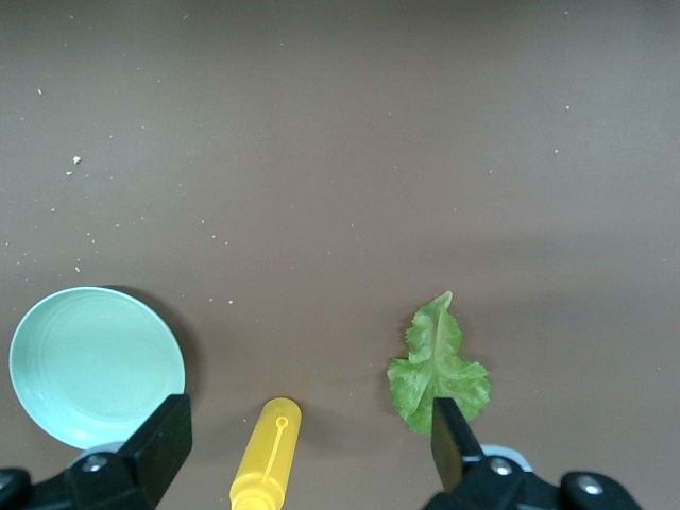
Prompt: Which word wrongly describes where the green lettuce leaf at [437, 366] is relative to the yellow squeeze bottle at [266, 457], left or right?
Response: Left.

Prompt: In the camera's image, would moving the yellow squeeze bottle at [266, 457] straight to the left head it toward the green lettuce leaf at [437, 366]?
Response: No.

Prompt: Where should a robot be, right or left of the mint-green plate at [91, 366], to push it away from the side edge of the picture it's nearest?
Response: Left.

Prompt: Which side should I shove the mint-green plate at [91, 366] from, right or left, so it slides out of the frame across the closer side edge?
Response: Right.

